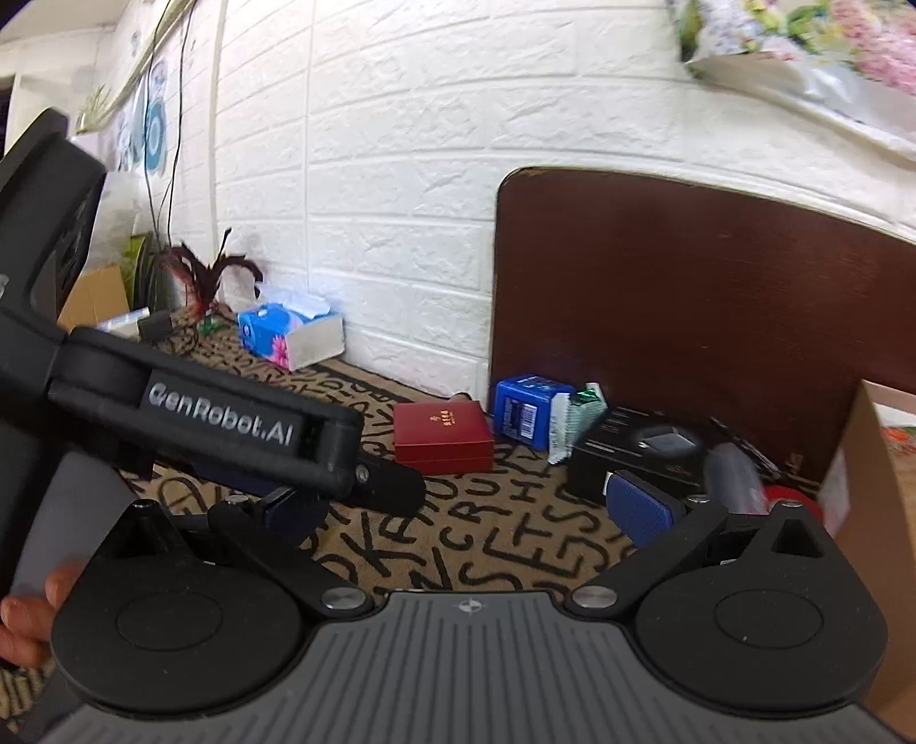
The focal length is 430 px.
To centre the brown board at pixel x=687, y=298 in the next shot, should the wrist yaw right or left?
right

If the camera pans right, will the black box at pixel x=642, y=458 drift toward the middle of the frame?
yes

